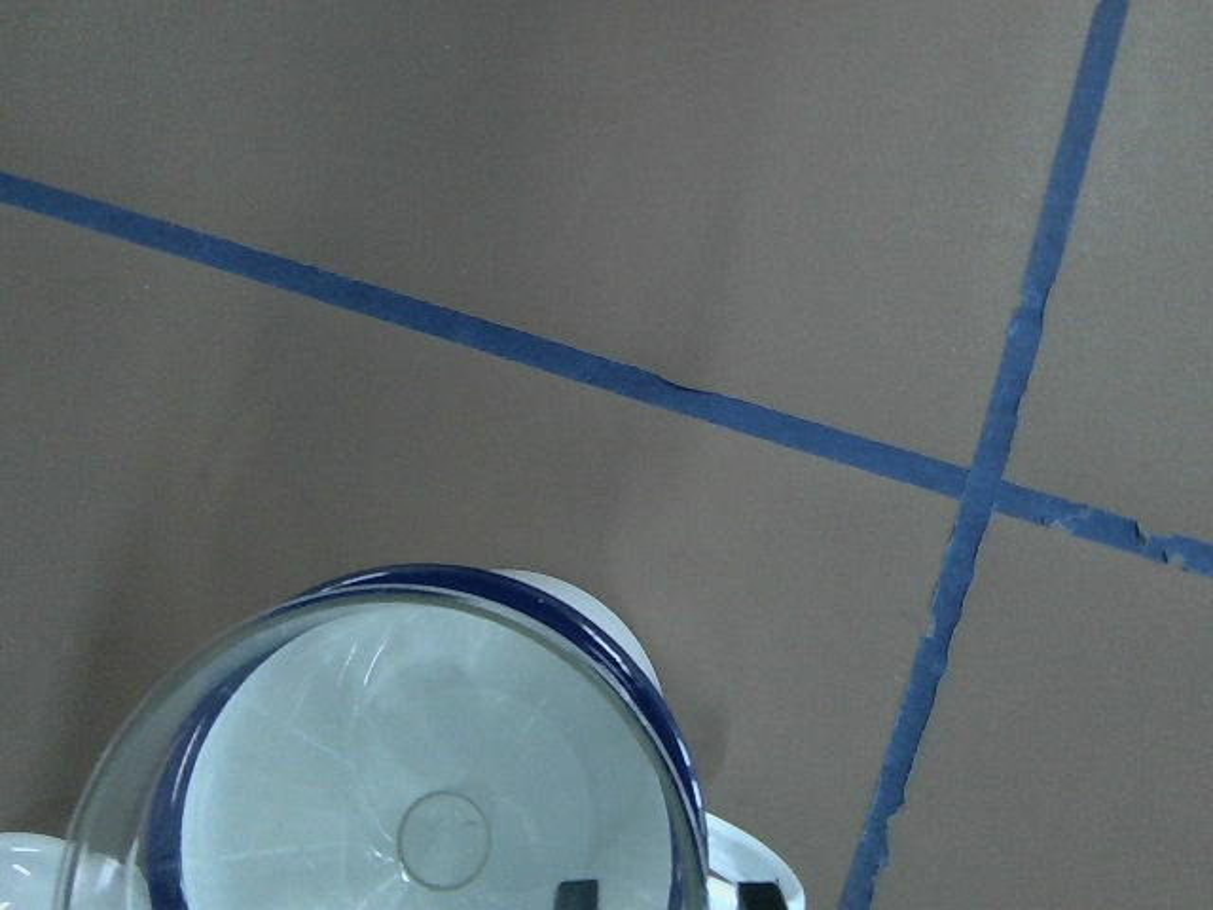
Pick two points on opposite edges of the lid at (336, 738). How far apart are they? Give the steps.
Physical size ≈ 12.1 cm
Opposite edges: (120, 738), (681, 738)
Size in the image = 681 - 120 = 561 px
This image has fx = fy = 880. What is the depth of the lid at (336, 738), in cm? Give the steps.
Depth = focal length * physical size / size in the image = 880 * 12.1 / 561 = 19.0 cm
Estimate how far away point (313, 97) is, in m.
0.287
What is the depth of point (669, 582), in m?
0.271
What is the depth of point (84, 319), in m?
0.287
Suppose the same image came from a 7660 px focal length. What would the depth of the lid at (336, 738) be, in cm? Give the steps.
Depth = focal length * physical size / size in the image = 7660 * 12.1 / 561 = 165.2 cm
